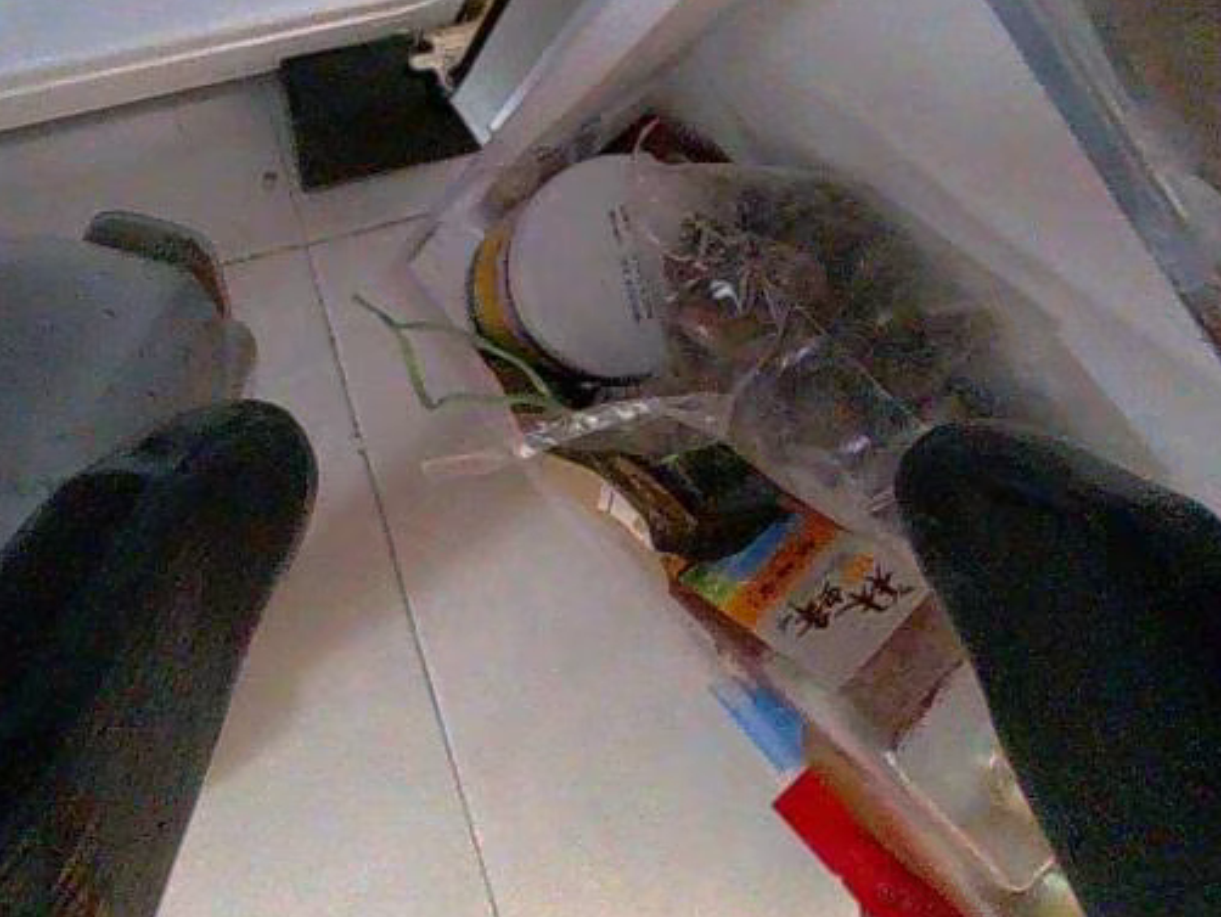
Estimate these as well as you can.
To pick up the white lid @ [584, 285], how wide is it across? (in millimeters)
I'd estimate 56 mm.

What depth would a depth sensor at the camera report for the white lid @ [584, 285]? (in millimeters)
355 mm from the camera.

